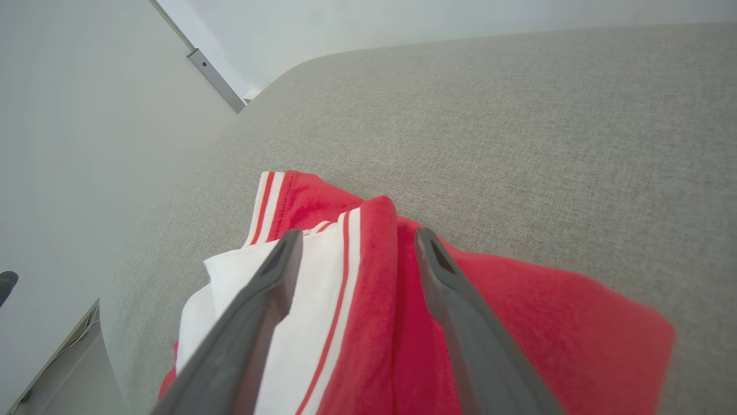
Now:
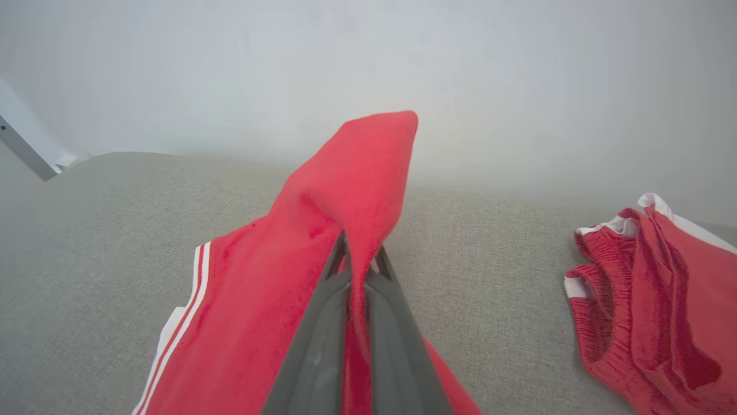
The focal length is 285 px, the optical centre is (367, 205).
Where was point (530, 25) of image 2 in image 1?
out of view
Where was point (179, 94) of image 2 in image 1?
out of view
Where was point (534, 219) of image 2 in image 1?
out of view
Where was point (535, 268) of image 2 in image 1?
out of view
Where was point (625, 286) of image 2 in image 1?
out of view
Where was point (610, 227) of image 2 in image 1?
out of view
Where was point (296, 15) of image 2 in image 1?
out of view
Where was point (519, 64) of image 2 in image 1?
out of view
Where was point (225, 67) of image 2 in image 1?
out of view
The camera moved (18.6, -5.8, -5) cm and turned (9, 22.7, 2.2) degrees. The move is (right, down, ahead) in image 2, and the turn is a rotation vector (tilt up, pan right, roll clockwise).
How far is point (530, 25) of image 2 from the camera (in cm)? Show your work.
Same point in image 1: out of view, so can't triangulate
Depth ≈ 30.2 cm
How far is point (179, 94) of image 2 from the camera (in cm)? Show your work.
Same point in image 1: out of view, so can't triangulate
Depth ≈ 52.4 cm
